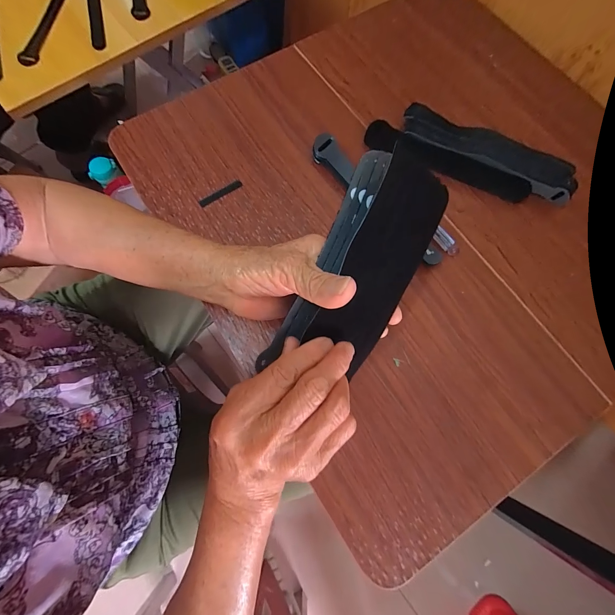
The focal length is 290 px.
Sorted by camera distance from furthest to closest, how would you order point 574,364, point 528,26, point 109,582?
point 528,26
point 109,582
point 574,364

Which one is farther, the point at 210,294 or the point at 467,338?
the point at 467,338

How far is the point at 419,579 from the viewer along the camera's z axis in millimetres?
752

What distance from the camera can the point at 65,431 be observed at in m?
0.22

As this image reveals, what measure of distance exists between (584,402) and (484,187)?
254 mm

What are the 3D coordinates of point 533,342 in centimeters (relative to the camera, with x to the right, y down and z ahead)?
(23.6, 3.6, 30.1)

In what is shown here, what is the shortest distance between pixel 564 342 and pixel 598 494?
838mm

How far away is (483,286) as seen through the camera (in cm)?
31.6

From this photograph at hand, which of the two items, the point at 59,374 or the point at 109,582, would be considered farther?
the point at 109,582

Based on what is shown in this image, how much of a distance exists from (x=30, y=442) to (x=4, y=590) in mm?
77

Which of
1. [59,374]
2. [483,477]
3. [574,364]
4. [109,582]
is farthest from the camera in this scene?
[109,582]

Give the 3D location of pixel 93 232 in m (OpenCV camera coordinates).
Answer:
(-0.177, -0.062, 0.238)

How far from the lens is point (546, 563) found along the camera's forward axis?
2.167ft

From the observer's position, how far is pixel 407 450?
10.72 inches

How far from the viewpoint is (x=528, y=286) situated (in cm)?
31.9

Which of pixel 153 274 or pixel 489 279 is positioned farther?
pixel 489 279

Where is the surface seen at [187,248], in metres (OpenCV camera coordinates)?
(-0.093, -0.046, 0.224)

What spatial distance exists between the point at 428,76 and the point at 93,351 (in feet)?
1.71

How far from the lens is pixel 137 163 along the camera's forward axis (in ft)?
1.17

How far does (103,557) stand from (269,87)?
526 mm

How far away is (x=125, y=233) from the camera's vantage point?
23.6 centimetres

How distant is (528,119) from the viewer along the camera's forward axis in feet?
1.29

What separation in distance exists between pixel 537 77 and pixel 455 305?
1.235ft
